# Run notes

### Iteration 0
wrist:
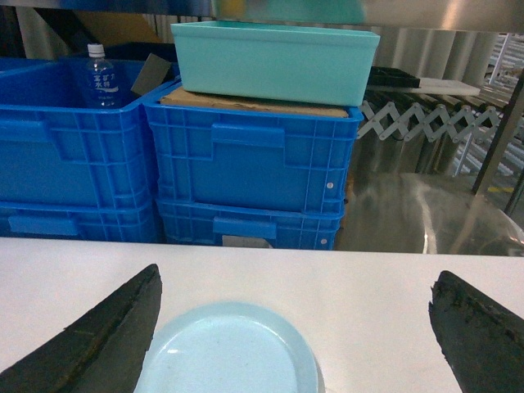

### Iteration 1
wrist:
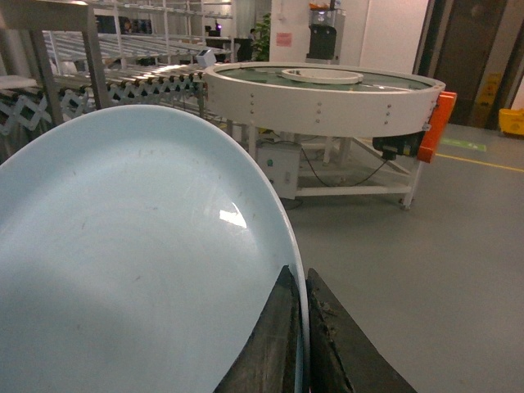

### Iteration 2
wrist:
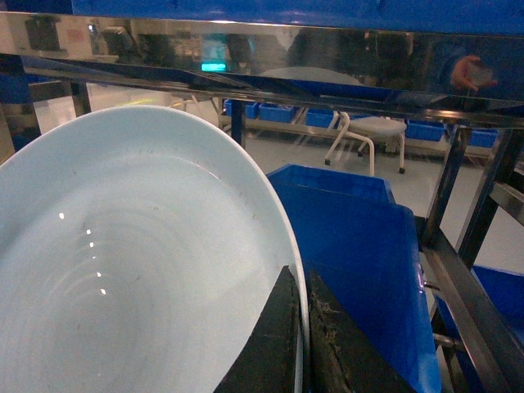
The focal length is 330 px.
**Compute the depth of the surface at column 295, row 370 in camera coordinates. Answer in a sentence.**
The picture puts the surface at column 295, row 370 at a depth of 81 millimeters.

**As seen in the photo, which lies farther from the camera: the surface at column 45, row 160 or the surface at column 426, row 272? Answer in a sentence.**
In terms of distance to the camera, between the surface at column 45, row 160 and the surface at column 426, row 272 the larger belongs to the surface at column 426, row 272.

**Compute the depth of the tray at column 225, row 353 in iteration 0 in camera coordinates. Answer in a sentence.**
The tray at column 225, row 353 in iteration 0 lies at roughly 359 millimeters from the camera.

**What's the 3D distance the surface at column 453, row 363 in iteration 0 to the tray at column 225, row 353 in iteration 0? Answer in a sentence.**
The estimated distance from the tray at column 225, row 353 in iteration 0 to the surface at column 453, row 363 in iteration 0 is 309 millimeters.

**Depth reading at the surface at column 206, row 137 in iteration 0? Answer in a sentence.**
In camera coordinates, the surface at column 206, row 137 in iteration 0 has a depth of 481 millimeters.

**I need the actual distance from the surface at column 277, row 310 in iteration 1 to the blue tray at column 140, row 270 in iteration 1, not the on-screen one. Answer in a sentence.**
The distance of the surface at column 277, row 310 in iteration 1 from the blue tray at column 140, row 270 in iteration 1 is about 73 millimeters.

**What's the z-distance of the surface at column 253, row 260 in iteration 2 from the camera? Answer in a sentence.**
The range from the camera to the surface at column 253, row 260 in iteration 2 is 112 millimeters.

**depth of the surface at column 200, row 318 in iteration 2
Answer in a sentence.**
The camera is separated from the surface at column 200, row 318 in iteration 2 by 114 millimeters.

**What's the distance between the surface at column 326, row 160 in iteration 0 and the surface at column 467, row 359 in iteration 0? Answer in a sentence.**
Between the surface at column 326, row 160 in iteration 0 and the surface at column 467, row 359 in iteration 0, the distance is 418 millimeters.

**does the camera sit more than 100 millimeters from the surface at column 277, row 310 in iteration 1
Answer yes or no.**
No.

